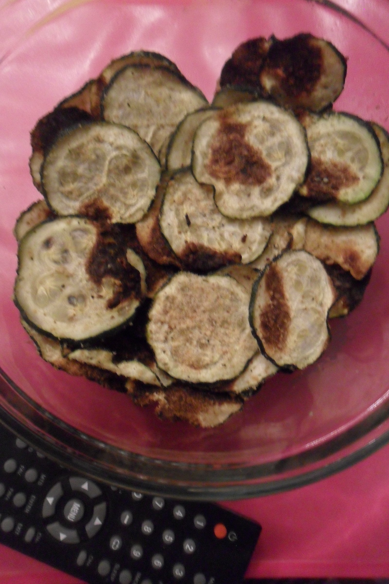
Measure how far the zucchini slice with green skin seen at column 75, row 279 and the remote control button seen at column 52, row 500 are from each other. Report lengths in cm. About 9.1 centimetres
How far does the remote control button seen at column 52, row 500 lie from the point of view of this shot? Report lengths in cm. About 23.8 centimetres
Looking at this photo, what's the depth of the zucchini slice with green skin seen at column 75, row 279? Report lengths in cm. About 21.3 centimetres
